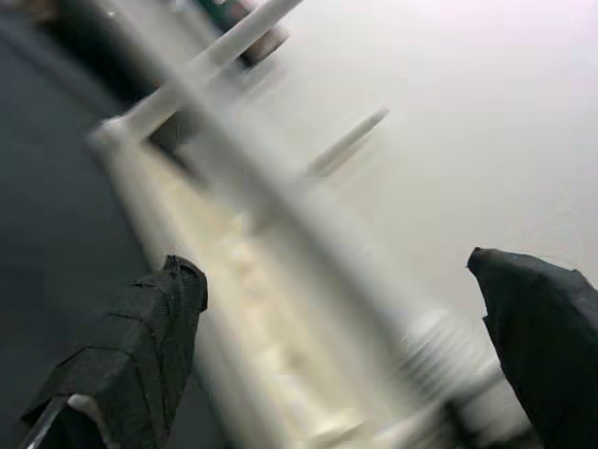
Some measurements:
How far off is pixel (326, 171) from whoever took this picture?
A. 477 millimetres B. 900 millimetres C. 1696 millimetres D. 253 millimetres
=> B
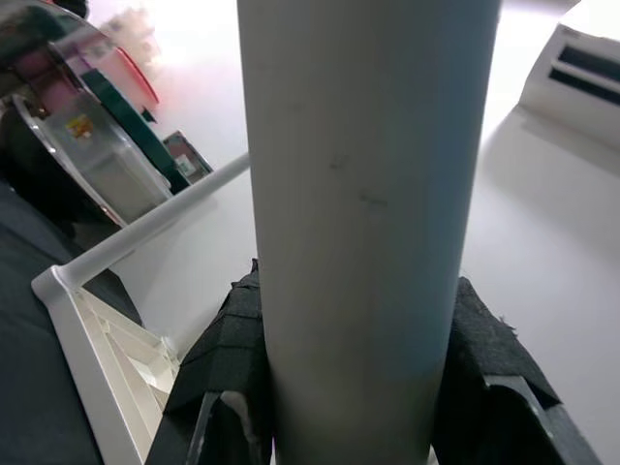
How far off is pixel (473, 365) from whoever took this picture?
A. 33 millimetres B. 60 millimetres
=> B
